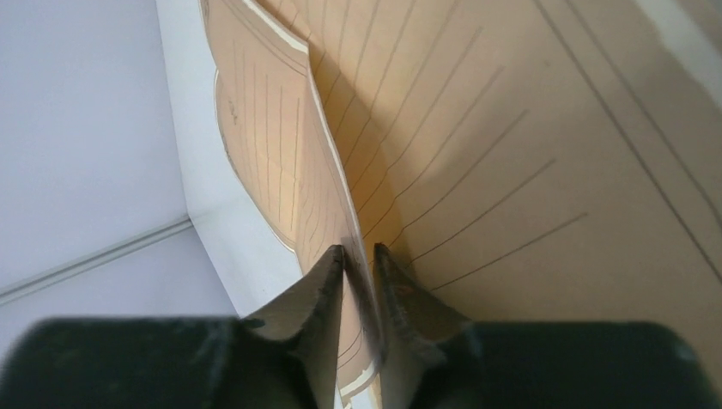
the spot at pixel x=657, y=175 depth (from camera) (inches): 3.0
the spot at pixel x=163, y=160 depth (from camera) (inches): 26.1
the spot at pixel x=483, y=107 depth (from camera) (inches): 4.1
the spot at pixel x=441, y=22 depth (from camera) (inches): 4.1
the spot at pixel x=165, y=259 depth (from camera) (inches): 36.2
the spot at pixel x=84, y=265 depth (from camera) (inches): 33.2
